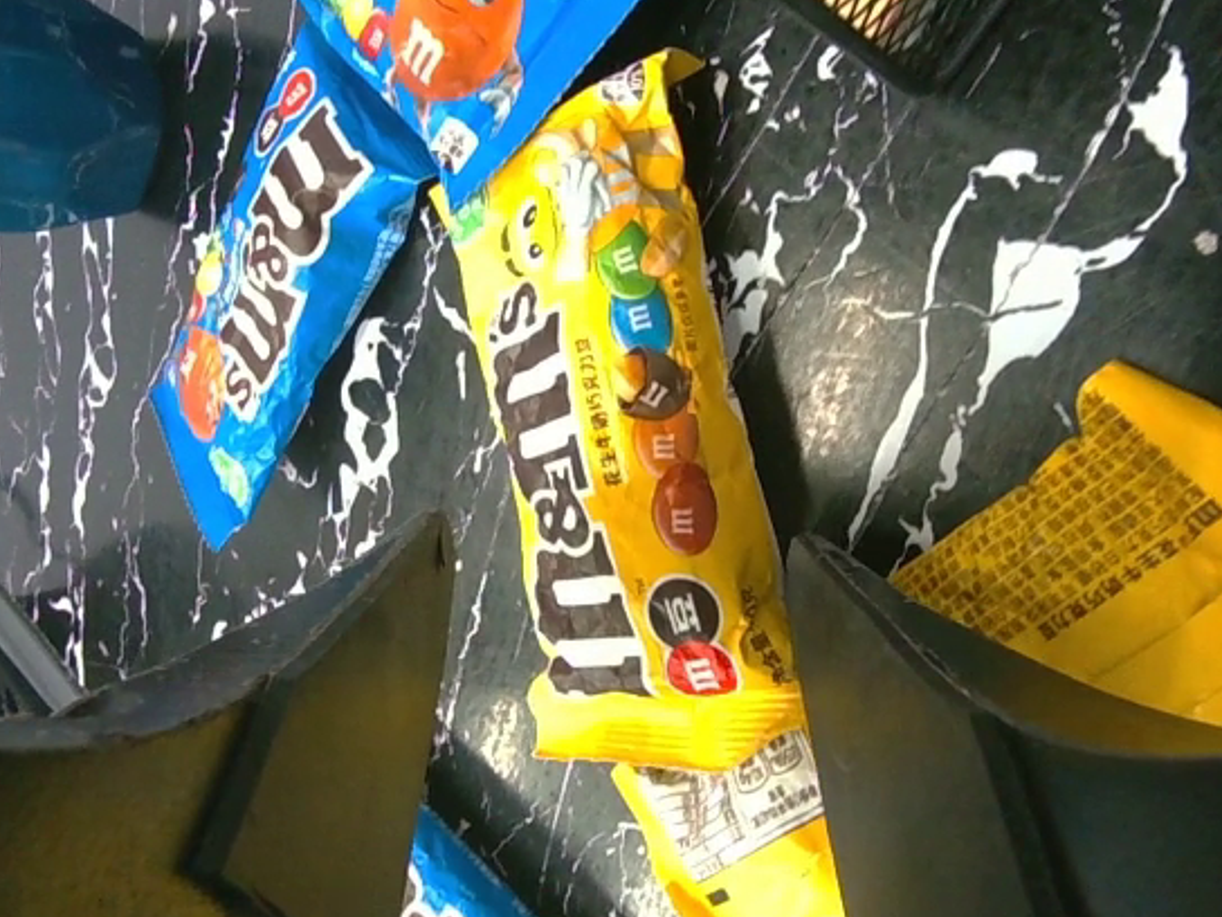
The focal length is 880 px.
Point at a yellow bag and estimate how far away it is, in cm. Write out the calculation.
Location: (648, 542)
Edges: (560, 106), (671, 764)
Size in the image = sqrt((671 - 560)**2 + (764 - 106)**2) = 667 px
Actual size ~ 11.8 cm
Distance from the camera = focal length * actual size / size in the image = 880 * 11.8 / 667 = 15.6 cm
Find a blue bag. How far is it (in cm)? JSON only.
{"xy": [308, 232], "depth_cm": 20.0}
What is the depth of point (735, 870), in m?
0.149
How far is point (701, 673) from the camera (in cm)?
14.4
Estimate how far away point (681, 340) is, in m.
0.147
